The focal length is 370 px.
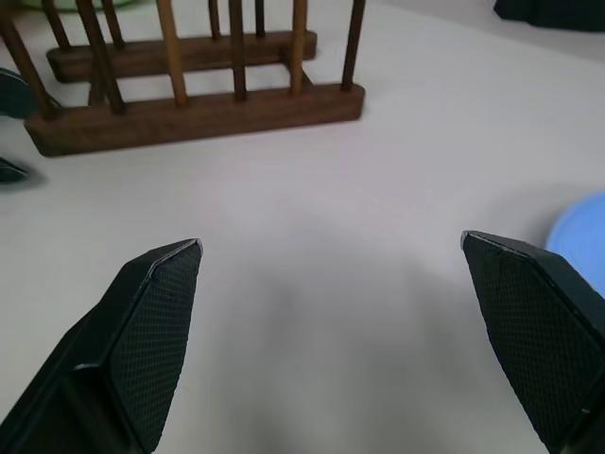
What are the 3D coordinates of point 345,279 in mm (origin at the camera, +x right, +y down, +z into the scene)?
(21, 22, 167)

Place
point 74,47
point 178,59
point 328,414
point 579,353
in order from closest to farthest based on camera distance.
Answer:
1. point 579,353
2. point 328,414
3. point 178,59
4. point 74,47

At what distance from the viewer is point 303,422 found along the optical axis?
0.422 feet

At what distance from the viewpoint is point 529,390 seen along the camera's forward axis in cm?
7.3

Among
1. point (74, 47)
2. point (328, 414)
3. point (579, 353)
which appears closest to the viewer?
point (579, 353)

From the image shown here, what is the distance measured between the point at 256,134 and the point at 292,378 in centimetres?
16.9

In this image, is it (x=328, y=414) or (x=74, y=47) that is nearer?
(x=328, y=414)

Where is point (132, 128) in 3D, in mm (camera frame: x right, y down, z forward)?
(-100, -61, 224)

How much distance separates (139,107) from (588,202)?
9.92 inches

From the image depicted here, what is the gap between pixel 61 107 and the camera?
0.736 ft

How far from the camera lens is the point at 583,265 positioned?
0.166 metres

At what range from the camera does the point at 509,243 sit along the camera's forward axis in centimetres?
8.5

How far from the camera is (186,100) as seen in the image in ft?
0.752

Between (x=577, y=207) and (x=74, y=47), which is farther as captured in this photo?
(x=74, y=47)

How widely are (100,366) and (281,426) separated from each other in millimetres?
89

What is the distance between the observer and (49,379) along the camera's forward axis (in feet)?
0.178

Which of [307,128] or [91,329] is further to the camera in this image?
[307,128]

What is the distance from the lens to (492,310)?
0.286ft

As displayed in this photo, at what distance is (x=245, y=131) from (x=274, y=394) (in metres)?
0.174

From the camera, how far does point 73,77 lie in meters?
0.289

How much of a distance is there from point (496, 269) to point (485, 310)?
0.012 metres

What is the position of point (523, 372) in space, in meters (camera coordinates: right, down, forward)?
(0.046, 0.029, 0.075)

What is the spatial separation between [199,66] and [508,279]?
30.1 centimetres
